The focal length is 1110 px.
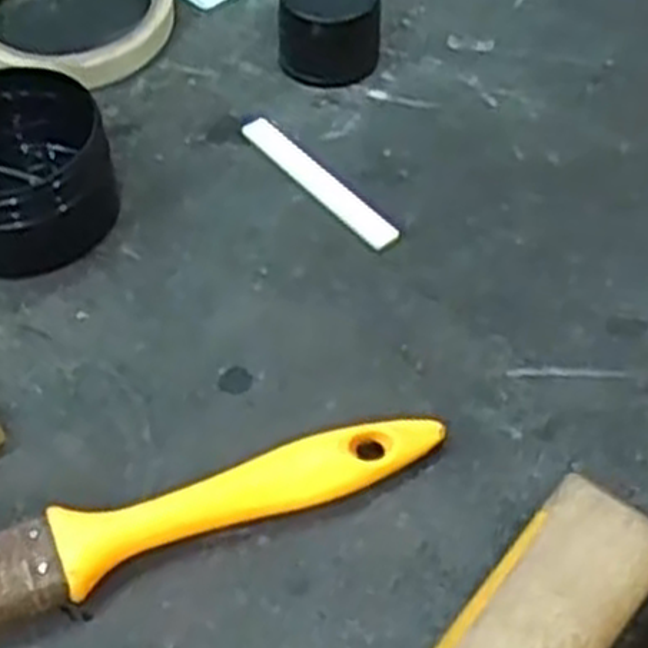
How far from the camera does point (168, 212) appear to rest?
1.348 feet

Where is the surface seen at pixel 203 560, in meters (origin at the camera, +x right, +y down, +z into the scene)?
(-0.035, 0.069, 0.326)

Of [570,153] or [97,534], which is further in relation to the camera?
[570,153]

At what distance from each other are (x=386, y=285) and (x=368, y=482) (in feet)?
0.27

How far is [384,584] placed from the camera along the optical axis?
12.63 inches

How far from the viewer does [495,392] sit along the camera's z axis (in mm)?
361

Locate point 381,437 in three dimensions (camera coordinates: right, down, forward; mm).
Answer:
(17, 34, 340)

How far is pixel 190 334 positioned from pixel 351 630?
0.12 metres

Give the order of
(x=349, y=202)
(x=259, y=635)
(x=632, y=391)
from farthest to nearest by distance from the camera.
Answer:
(x=349, y=202)
(x=632, y=391)
(x=259, y=635)

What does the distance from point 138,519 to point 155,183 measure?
0.15 meters

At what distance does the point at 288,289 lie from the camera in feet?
1.27

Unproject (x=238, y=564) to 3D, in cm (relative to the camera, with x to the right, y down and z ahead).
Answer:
(-2.5, 7.0, 32.5)

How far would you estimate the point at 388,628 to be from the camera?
1.027 ft

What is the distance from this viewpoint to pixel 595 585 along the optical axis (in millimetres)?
292

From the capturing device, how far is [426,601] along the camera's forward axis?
0.32 m

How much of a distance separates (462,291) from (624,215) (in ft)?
0.23

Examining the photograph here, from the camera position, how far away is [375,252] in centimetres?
39.9

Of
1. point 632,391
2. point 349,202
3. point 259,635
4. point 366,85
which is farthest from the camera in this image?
point 366,85

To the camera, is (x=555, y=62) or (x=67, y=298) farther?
(x=555, y=62)

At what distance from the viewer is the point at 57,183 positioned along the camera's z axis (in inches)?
15.65

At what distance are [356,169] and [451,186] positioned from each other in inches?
1.43
